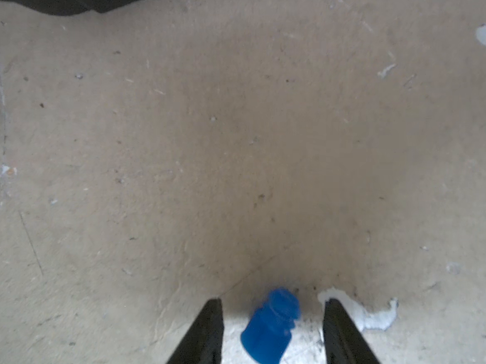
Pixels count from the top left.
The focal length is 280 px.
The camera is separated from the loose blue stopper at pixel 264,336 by 9.6 centimetres.
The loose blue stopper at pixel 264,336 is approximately 1.5 centimetres in width.
